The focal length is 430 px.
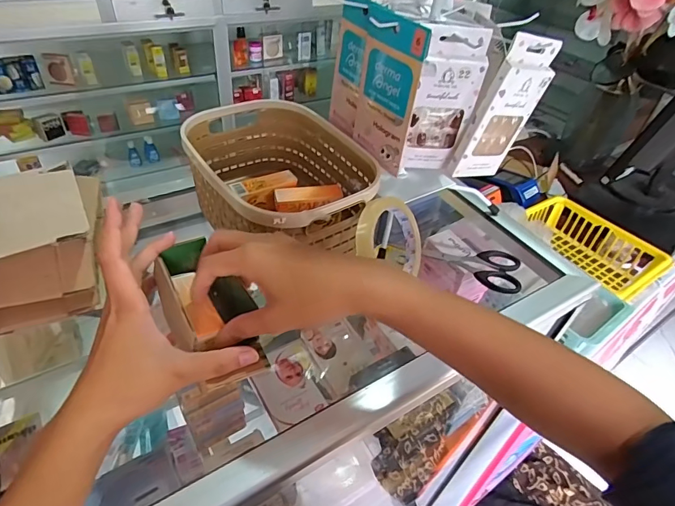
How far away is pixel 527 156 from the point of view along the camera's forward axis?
112.3cm

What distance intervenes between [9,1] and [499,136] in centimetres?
159.9

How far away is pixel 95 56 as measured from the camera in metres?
1.536

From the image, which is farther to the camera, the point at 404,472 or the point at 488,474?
the point at 404,472

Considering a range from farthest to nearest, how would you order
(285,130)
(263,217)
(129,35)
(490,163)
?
(129,35)
(285,130)
(490,163)
(263,217)

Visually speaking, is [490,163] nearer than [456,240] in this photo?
Yes

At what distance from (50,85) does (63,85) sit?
0.039 metres

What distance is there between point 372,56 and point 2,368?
130.2cm

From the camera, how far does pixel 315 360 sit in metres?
0.609

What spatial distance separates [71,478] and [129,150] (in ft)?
5.608

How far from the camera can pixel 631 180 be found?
101.5 cm

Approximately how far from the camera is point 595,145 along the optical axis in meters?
1.132

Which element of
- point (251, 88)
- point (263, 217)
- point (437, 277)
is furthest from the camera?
point (251, 88)

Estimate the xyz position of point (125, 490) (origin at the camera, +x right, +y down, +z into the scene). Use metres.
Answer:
(-0.197, 0.220, 0.401)

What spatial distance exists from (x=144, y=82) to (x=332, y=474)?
153.4cm

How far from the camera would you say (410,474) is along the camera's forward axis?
1.283 metres

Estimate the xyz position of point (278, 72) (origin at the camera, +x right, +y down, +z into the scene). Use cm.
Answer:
(-26.0, -79.5, 190.2)

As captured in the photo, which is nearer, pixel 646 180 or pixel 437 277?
pixel 437 277

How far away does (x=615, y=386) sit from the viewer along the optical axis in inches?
11.71

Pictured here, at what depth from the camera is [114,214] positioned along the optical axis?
0.297m

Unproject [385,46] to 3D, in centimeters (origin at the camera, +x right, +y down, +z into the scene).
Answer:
(4.4, -19.1, 40.0)

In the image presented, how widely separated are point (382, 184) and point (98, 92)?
1.467 metres

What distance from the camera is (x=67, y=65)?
4.892ft
